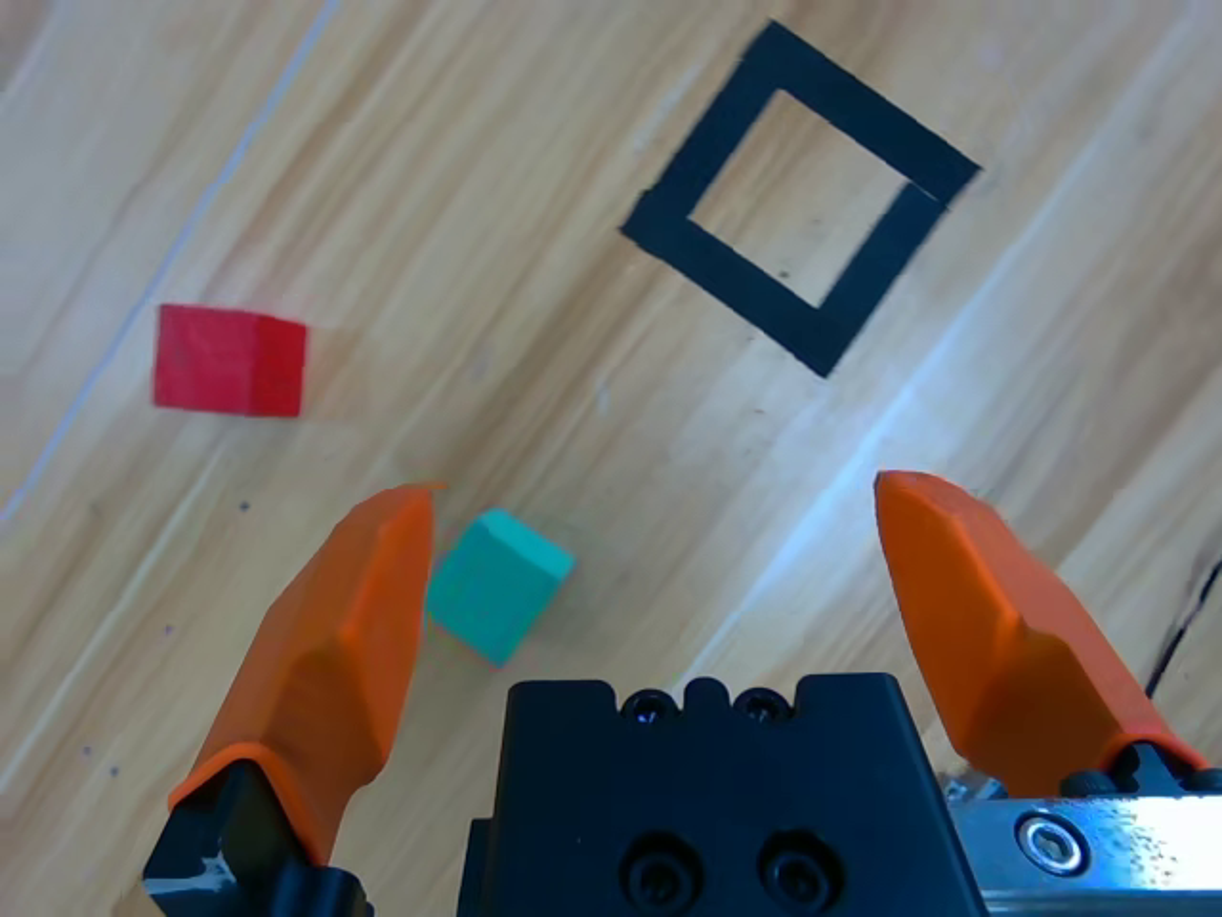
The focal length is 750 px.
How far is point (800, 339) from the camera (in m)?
0.301
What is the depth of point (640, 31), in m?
0.301
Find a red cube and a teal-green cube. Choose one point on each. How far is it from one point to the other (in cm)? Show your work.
Red cube: pixel (226, 362), depth ≈ 28.4 cm
Teal-green cube: pixel (493, 583), depth ≈ 27.6 cm
Difference across the image ≈ 13.2 cm
Depth difference = 28.4 - 27.6 = 0.8 cm
Distance = √(difference across the image² + depth difference²) = √(13.2² + 0.8²) = 13.2 cm
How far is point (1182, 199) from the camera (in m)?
0.286
